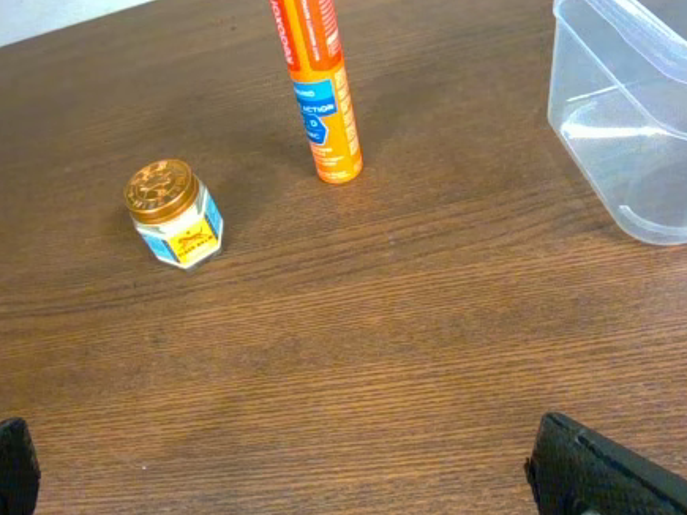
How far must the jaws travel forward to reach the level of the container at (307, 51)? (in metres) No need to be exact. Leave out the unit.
0.19
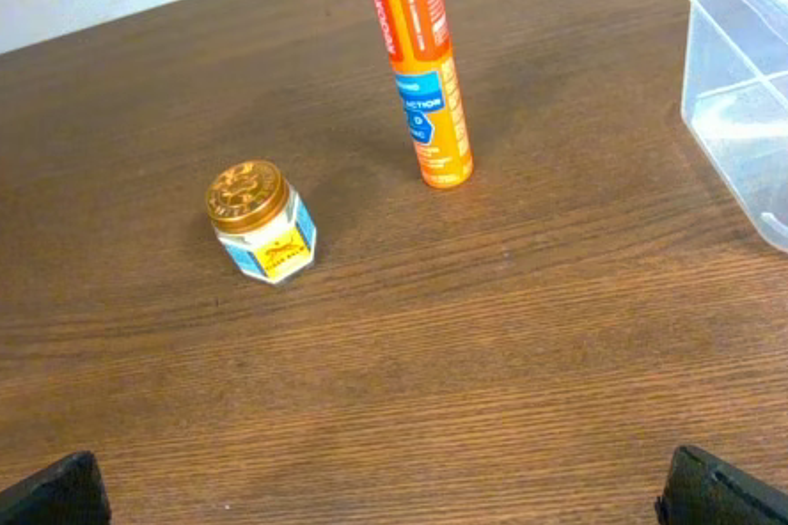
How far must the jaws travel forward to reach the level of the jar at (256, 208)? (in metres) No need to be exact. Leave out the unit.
0.18
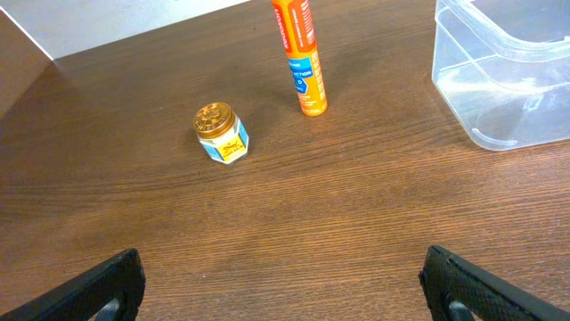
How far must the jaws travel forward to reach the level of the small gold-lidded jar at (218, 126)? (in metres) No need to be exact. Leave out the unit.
0.18
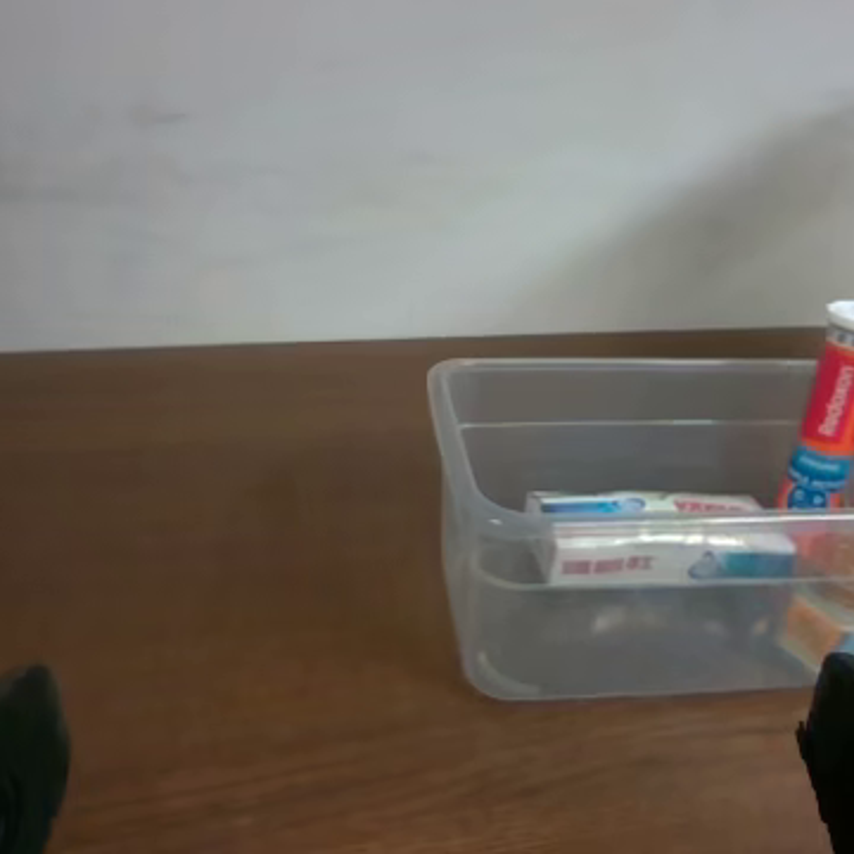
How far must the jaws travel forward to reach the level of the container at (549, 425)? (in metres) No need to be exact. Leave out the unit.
0.28
